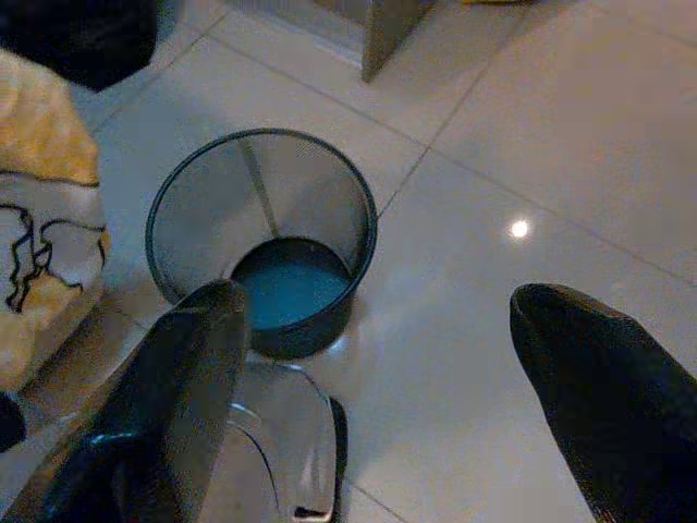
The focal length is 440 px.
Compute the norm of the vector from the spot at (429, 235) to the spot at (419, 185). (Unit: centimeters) Approx. 8.7 centimeters
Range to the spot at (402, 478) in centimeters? Approx. 56.6 centimeters
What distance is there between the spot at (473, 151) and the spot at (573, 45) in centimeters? Approx. 34.6 centimeters
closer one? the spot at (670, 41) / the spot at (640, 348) The spot at (640, 348)
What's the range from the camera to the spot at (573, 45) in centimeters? Approx. 86.1 centimeters
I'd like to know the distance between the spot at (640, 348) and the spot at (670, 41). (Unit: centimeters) Approx. 109.5 centimeters
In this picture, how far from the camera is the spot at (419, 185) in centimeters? Approx. 71.3 centimeters
